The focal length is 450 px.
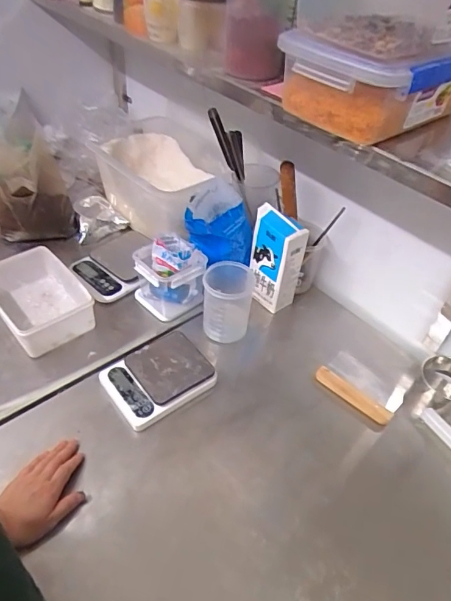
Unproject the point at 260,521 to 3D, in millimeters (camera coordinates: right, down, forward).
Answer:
(51, 321, 656)

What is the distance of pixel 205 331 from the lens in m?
0.89

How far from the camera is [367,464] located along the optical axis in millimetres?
739

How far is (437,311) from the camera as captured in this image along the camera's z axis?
36.25 inches

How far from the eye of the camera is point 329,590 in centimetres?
59.7

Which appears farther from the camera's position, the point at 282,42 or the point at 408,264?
the point at 408,264

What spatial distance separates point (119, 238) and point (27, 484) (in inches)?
23.43

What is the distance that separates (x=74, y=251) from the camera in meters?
1.05

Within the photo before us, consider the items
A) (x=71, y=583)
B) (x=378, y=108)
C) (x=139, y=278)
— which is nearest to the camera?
(x=378, y=108)

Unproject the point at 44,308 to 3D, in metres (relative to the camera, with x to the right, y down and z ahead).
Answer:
(-0.369, 0.016, 0.922)

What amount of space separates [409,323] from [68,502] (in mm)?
740

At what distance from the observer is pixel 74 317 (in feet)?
2.76

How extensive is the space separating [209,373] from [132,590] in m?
0.34

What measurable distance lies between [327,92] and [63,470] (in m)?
0.63

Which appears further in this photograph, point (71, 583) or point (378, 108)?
point (71, 583)

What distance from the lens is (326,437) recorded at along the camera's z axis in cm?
76.2

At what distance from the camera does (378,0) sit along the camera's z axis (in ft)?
1.54

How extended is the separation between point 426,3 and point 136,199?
730 mm

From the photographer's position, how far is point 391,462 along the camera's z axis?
29.41 inches

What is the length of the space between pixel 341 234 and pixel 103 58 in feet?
2.72

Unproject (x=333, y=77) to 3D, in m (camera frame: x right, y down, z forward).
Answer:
(0.121, -0.251, 0.508)

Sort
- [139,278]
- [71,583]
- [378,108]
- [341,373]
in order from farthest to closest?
[139,278]
[341,373]
[71,583]
[378,108]

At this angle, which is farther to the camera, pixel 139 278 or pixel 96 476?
pixel 139 278
